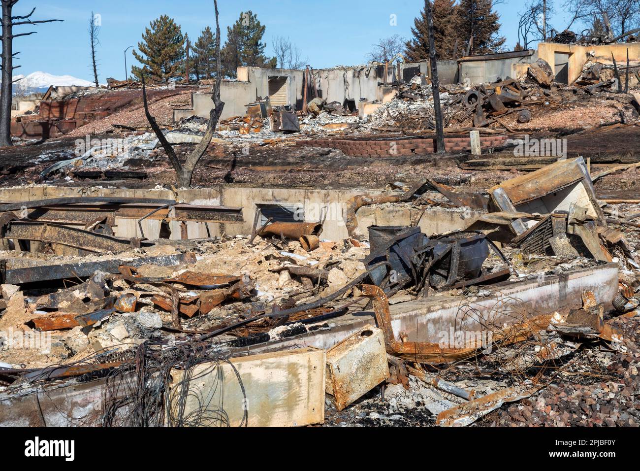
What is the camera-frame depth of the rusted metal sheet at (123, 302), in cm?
614.8
